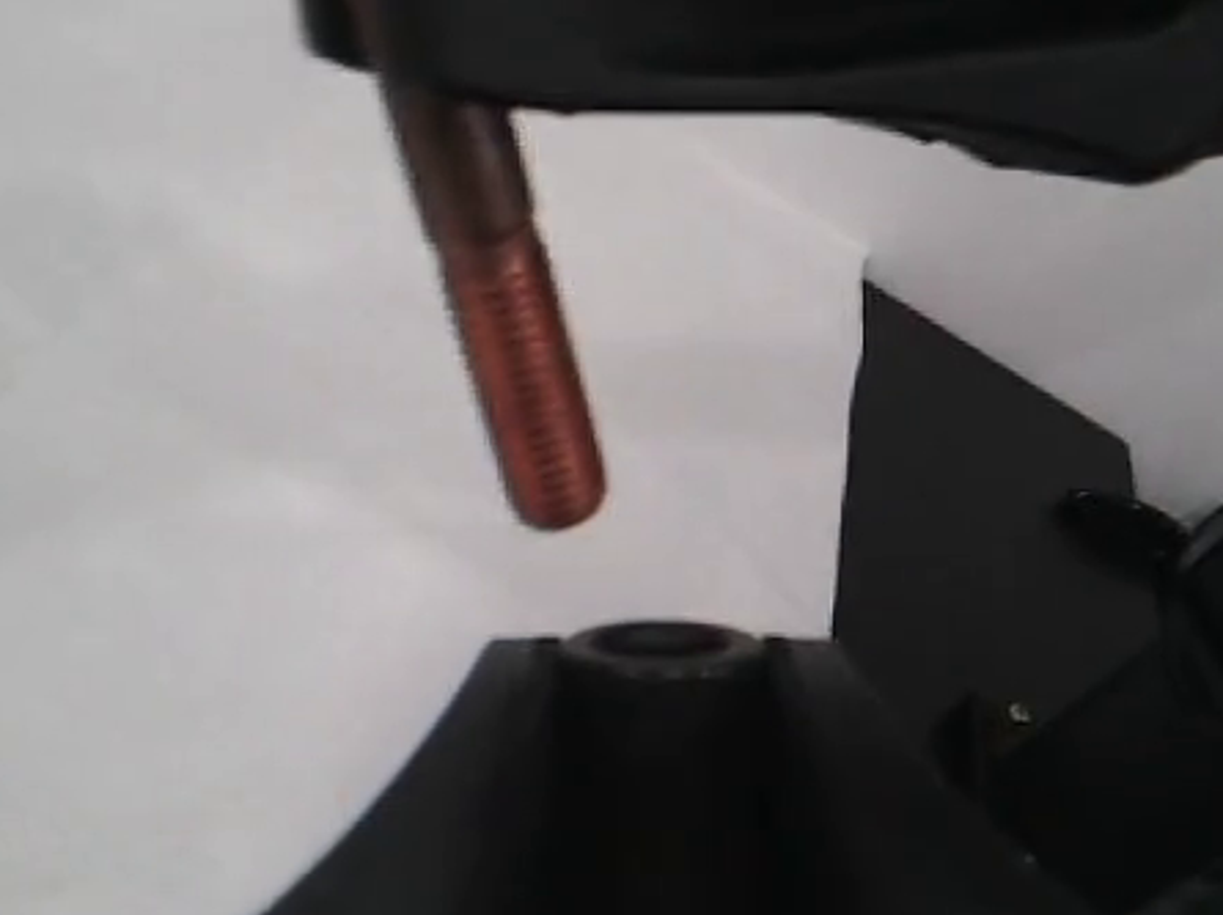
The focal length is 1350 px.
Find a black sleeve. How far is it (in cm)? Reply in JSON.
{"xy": [658, 872], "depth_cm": 10.3}
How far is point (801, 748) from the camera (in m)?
0.096
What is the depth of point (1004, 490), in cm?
66.9
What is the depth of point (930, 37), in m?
0.093
